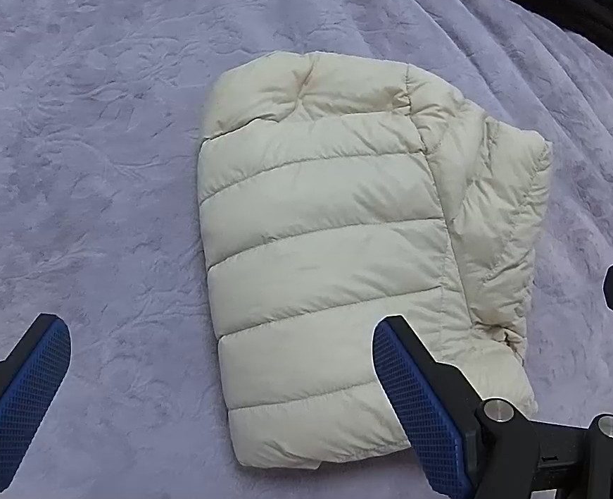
i need the depth for the purple bed located at (74, 17)
Give it in m. Answer: 0.345 m.
What's the straight distance from the cream puffer jacket located at (349, 228) over to the purple bed located at (74, 17) (m)? Answer: 0.348 m.
Taking depth into account, what's the distance between pixel (290, 478) and pixel (46, 201) (m)? Answer: 0.283 m.
Pixel (302, 46) vs pixel (153, 280), which is nearer the lens? Answer: Pixel (153, 280).
